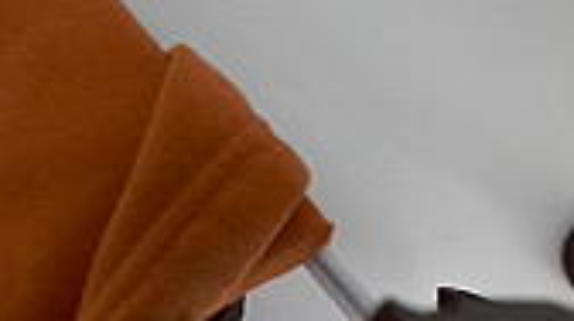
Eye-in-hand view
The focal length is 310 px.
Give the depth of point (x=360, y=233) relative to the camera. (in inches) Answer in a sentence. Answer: Point (x=360, y=233) has a depth from the camera of 7.0 in.
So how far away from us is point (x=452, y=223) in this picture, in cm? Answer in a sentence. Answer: From where the picture was taken, point (x=452, y=223) is about 17.7 cm away.
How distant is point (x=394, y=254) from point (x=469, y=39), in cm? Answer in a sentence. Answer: The vector from point (x=469, y=39) to point (x=394, y=254) has a length of 13.4 cm.
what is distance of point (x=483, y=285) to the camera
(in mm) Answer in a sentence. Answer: Seen from the camera, point (x=483, y=285) lies at a depth of 175 mm.
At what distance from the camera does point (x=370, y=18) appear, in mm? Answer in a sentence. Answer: Along the camera's viewing axis, point (x=370, y=18) is 183 mm out.
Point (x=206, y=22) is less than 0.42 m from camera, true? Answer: yes
